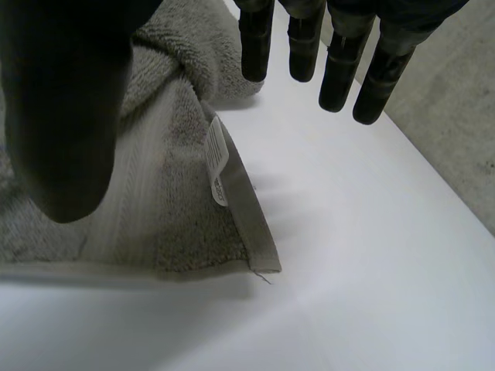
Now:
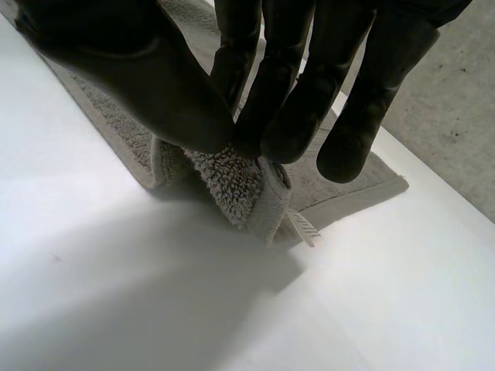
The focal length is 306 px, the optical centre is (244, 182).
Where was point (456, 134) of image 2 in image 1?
[492, 165]
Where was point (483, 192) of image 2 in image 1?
out of view
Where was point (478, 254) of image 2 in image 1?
[490, 296]
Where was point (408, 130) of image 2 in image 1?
[441, 153]
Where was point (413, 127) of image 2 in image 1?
[447, 151]
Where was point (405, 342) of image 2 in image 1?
out of view
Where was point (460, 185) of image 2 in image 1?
[487, 217]
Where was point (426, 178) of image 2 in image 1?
[451, 207]
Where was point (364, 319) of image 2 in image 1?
[353, 350]
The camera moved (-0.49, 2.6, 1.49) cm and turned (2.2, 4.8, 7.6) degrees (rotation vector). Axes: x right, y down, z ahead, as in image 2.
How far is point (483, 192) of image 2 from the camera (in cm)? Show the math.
Same point in image 1: out of view, so can't triangulate
Depth ~ 56.5 cm
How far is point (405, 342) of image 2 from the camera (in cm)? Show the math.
Same point in image 1: out of view, so can't triangulate
Depth ~ 20.4 cm
